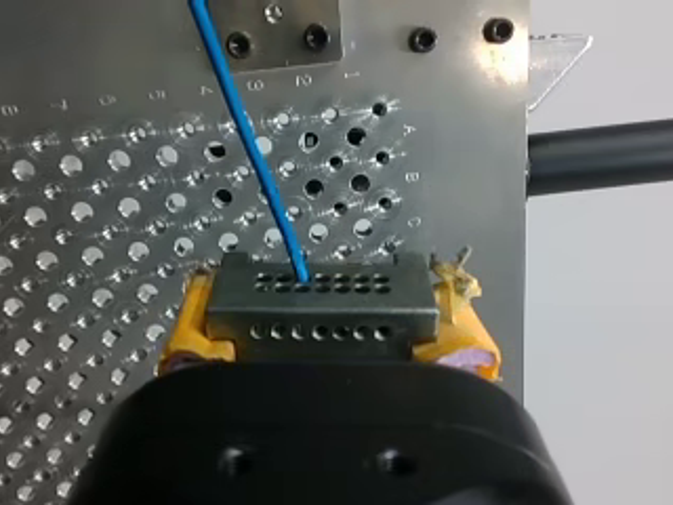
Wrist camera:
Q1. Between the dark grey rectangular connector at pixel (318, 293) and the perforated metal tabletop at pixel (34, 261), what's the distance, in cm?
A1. 22.4 cm.

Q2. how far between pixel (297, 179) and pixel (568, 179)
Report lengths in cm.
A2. 14.4 cm.

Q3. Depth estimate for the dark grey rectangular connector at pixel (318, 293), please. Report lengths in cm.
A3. 12.3 cm.

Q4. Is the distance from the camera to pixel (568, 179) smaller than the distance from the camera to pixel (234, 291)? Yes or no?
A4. No.

